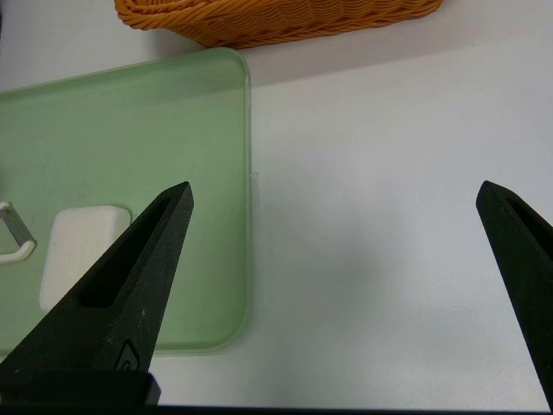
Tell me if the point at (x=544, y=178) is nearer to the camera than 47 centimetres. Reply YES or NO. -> YES
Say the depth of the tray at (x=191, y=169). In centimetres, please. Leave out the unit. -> 33.7
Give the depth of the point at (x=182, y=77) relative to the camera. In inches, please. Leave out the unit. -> 14.7
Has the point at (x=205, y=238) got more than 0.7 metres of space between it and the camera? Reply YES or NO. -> NO
